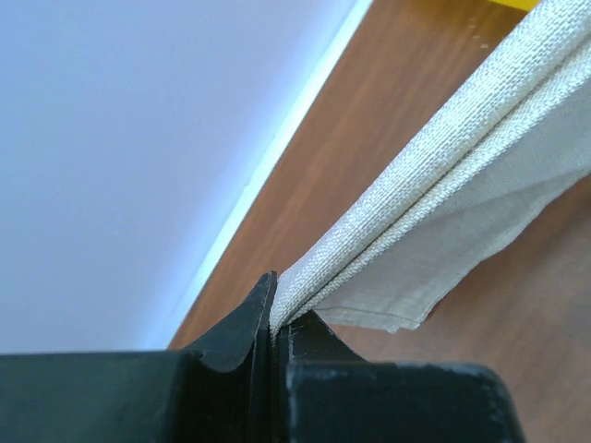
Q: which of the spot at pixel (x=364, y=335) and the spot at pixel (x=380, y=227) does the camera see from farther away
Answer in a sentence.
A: Between the spot at pixel (x=380, y=227) and the spot at pixel (x=364, y=335), the one that lies farther from the camera is the spot at pixel (x=364, y=335).
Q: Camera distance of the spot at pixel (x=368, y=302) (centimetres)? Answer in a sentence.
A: From the lens, the spot at pixel (x=368, y=302) is about 24.2cm away.
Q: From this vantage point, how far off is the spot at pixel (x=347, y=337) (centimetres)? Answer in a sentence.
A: The estimated depth of the spot at pixel (x=347, y=337) from the camera is 35.5cm.
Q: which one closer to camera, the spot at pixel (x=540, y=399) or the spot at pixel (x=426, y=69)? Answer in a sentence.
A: Of the spot at pixel (x=540, y=399) and the spot at pixel (x=426, y=69), the shallower in depth is the spot at pixel (x=540, y=399).
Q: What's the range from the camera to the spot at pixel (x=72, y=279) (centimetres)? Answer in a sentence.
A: The range from the camera to the spot at pixel (x=72, y=279) is 35.6cm.
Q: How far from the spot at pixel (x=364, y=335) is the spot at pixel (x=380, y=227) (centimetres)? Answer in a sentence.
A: The distance separating the spot at pixel (x=380, y=227) and the spot at pixel (x=364, y=335) is roughly 28.9cm.
